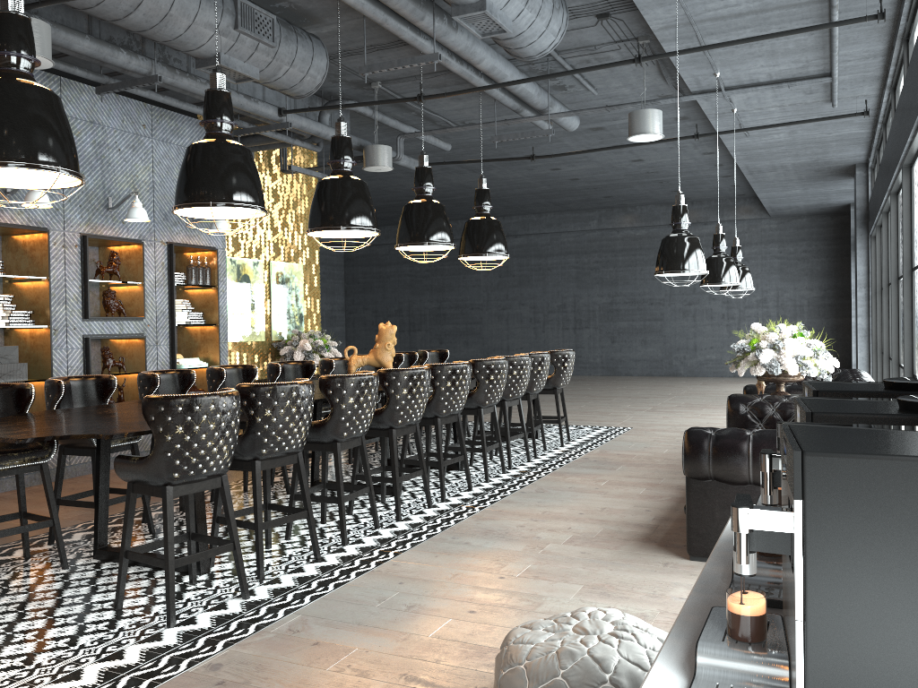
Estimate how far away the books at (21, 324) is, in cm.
723.4
